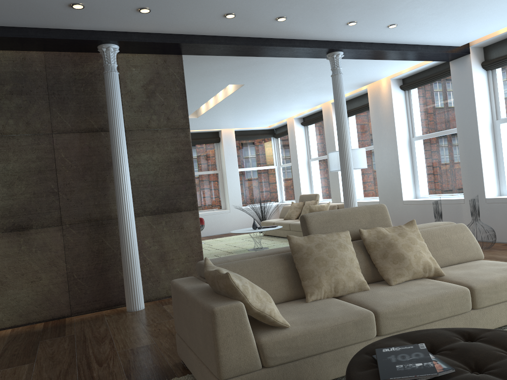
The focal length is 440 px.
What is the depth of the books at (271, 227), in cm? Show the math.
Edge pixels: (261, 227), (278, 226)
Real size ≈ 32.0 cm
Apparent size = √((278 - 261)² + (227 - 226)²) = 17 px
Depth = focal length × real size / apparent size = 440 × 32.0 / 17 = 828.2 cm
